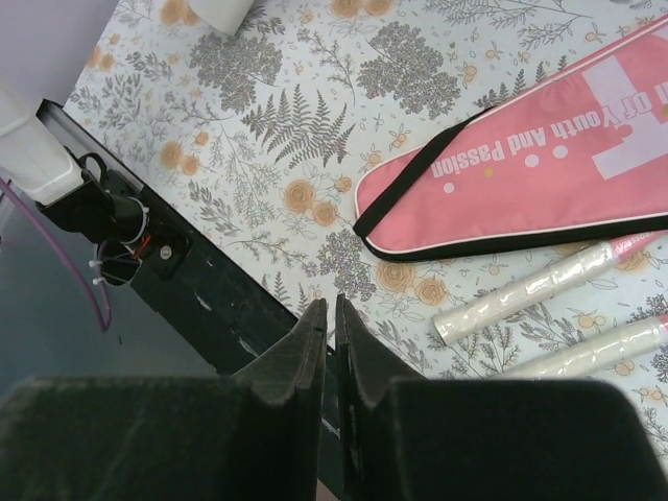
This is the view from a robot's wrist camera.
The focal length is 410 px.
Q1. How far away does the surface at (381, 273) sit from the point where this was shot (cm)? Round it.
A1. 44 cm

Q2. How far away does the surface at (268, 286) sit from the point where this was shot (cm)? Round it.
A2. 49 cm

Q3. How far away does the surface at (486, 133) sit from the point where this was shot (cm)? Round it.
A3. 39 cm

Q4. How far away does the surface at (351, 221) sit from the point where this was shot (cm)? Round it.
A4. 46 cm

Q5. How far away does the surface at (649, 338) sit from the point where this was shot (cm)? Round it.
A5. 33 cm

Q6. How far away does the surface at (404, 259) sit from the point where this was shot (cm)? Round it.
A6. 41 cm

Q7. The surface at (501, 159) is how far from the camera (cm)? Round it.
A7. 38 cm

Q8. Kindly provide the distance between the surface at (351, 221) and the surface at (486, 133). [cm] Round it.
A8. 16 cm

